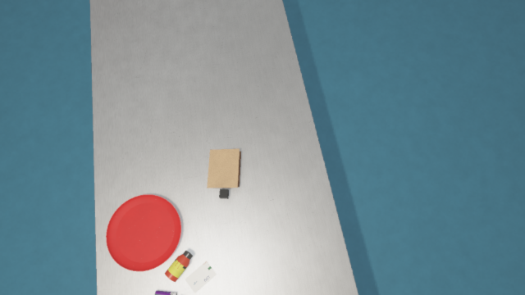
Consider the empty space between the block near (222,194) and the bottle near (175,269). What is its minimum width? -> 19.5 centimeters
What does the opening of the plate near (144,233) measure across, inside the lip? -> 23.8 centimeters
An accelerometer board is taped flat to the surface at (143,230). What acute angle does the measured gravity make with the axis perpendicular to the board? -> 0°
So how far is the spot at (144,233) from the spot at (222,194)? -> 28.4 centimeters
